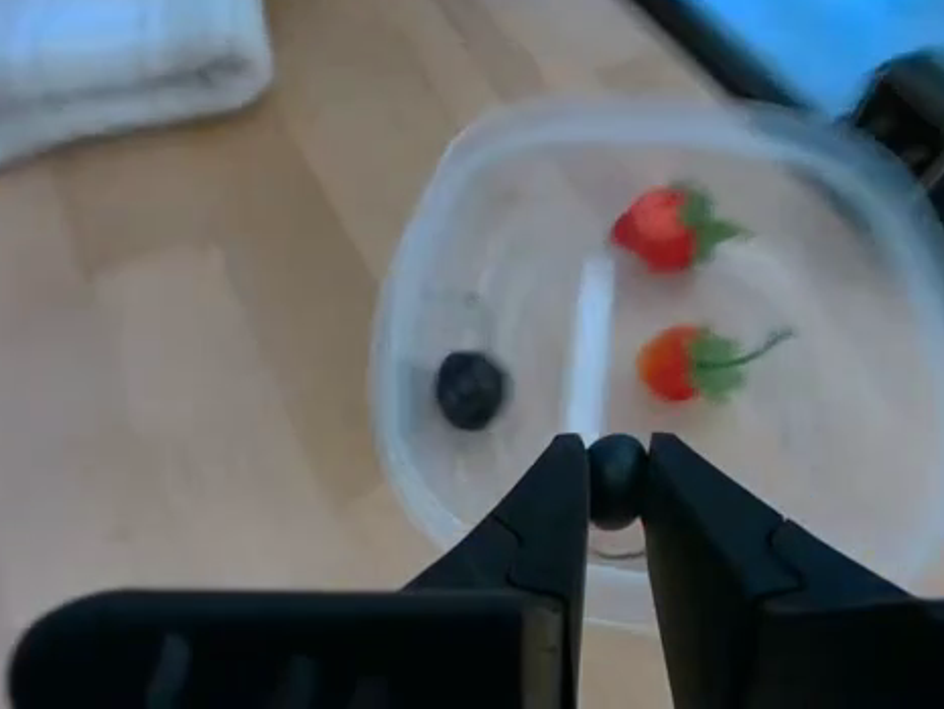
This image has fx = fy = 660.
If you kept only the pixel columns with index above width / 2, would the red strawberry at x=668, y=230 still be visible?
Yes

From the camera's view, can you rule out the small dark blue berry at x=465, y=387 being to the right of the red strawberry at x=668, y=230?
Yes

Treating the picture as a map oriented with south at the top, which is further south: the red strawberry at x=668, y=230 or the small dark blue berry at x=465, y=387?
The red strawberry

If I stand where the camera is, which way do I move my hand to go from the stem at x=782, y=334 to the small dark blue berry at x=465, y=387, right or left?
Left

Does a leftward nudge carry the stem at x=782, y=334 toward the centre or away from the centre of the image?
Toward the centre

